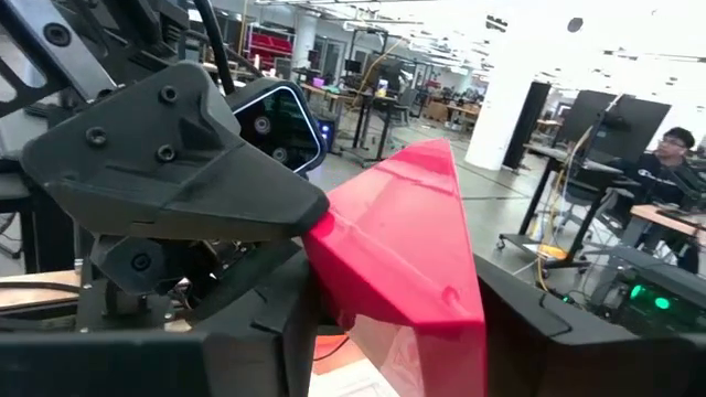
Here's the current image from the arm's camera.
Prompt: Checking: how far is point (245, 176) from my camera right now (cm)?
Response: 9.5 centimeters

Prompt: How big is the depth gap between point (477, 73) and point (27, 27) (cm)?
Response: 579.9 centimeters

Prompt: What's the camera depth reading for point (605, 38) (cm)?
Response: 516.1 centimeters

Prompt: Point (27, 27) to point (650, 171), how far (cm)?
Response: 361.6 centimeters

